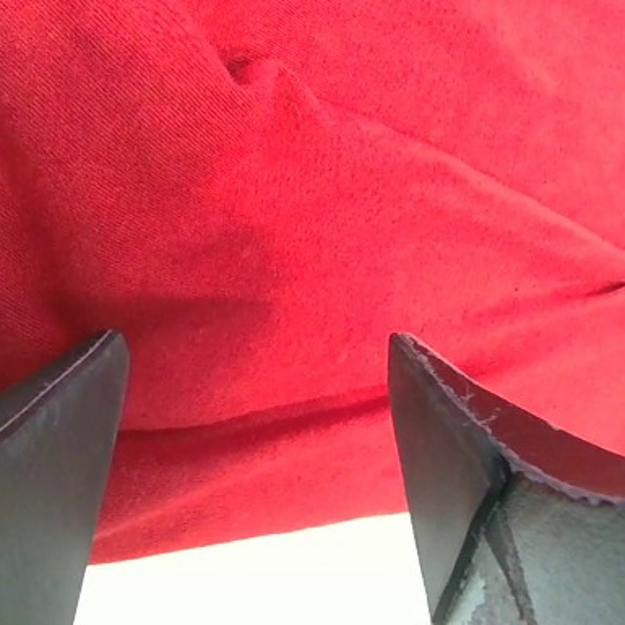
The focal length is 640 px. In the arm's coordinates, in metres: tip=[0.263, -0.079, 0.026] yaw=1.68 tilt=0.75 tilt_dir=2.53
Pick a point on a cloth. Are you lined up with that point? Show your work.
Cloth: at (262, 109)
Going straight down, the gripper lands at: (223, 320)
Offset right in the image ≈ 0.009 m
Offset up in the image ≈ 0.053 m
Image right, in the arm's axes = (cos(yaw), sin(yaw)) = (cos(1.68), sin(1.68)) = (-0.109, 0.994)
Image up, in the arm's axes = (-sin(yaw), cos(yaw)) = (-0.994, -0.109)
Move = offset right × image right + offset up × image up = 0.009 × (-0.109, 0.994) + 0.053 × (-0.994, -0.109) = (-0.054, 0.003) m
New position = tip + move = (0.263, -0.079) + (-0.054, 0.003) = (0.209, -0.076) m
Length of the move = √((-0.054)² + 0.003²) = 0.054 m
Lined up (within 0.02 m)? 0.054 ≥ 0.02, so no
